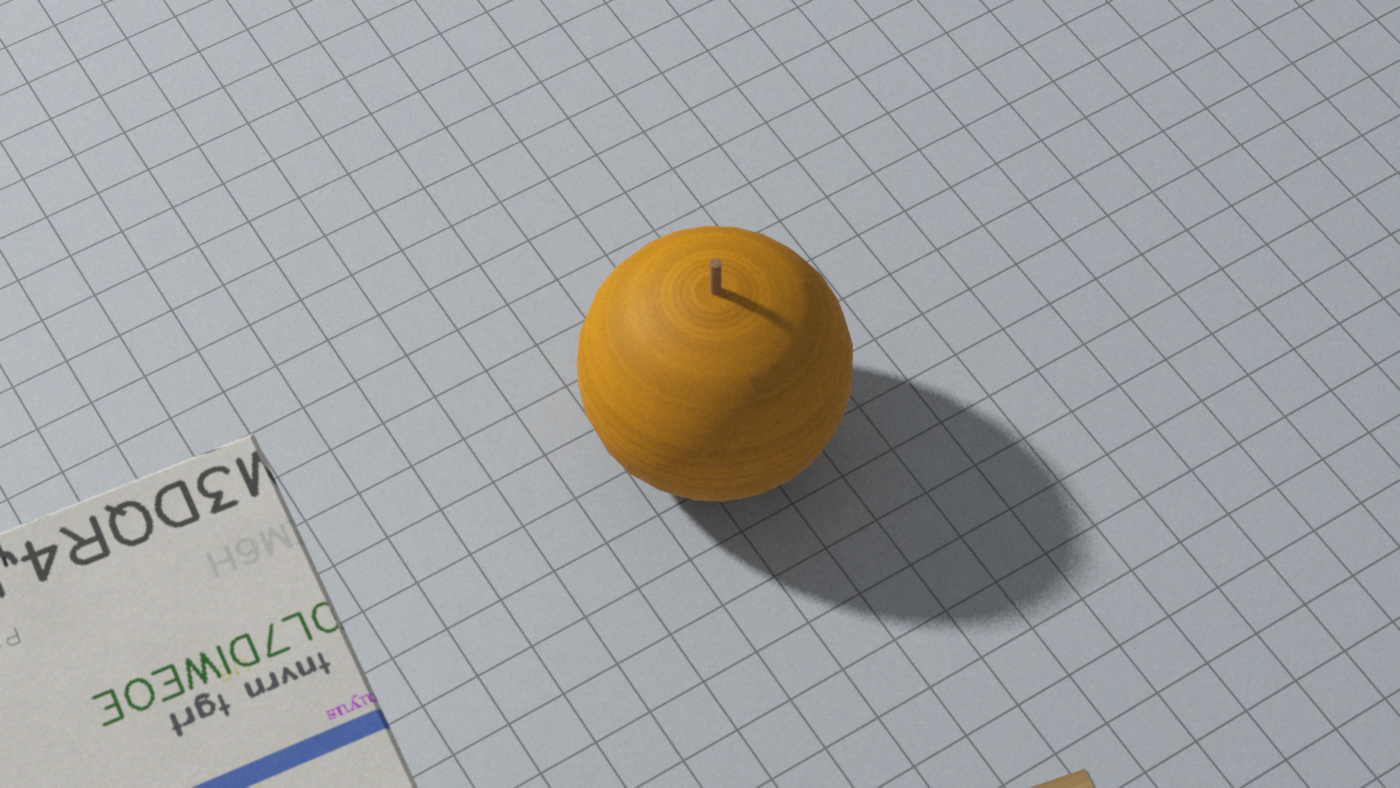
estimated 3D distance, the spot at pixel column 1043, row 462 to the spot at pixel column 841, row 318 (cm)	6
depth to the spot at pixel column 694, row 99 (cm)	68
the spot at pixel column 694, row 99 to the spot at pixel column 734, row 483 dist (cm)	13
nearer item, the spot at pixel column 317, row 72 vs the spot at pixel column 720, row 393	spot at pixel column 720, row 393
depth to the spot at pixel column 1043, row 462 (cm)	62
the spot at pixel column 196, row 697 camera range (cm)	39
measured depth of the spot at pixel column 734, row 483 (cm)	59
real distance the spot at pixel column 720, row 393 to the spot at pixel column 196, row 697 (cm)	21
